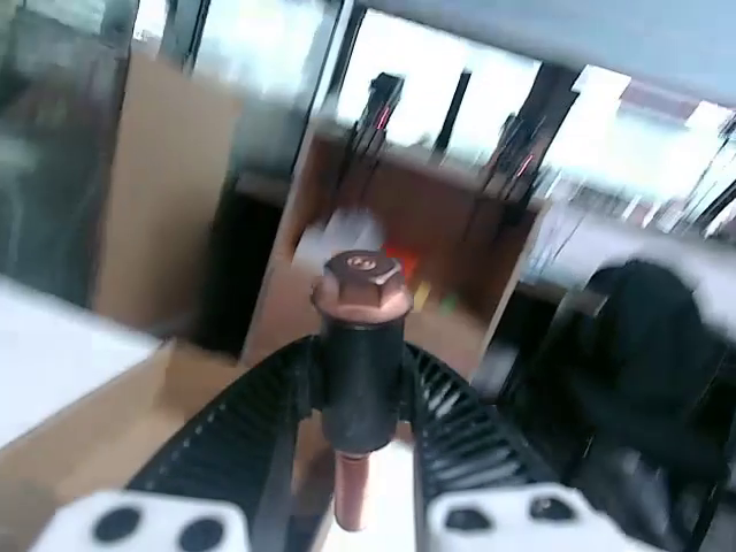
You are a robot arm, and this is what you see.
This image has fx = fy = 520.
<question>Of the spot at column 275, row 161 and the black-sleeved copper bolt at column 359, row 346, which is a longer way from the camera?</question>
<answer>The spot at column 275, row 161</answer>
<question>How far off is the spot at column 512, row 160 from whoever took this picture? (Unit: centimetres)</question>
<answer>105 centimeters</answer>
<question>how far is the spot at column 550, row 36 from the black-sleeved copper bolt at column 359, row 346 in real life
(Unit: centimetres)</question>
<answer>179 centimeters</answer>
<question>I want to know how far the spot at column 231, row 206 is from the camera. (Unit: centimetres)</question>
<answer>169 centimeters</answer>
